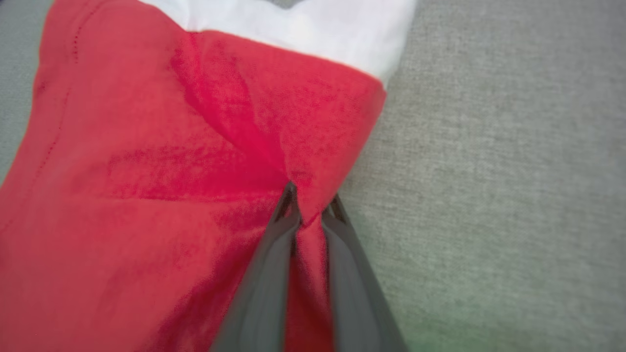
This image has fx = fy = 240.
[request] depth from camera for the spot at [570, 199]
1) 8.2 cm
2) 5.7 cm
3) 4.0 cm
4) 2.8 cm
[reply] 1
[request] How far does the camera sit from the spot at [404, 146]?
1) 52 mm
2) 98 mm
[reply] 2
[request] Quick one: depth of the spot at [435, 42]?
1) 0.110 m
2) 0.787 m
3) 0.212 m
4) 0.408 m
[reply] 1
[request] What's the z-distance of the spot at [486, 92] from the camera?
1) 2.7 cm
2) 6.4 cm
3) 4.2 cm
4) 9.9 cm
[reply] 4
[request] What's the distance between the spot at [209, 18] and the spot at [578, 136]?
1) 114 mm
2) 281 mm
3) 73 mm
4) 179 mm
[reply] 4
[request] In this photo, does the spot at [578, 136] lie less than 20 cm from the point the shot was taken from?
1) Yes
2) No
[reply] 1
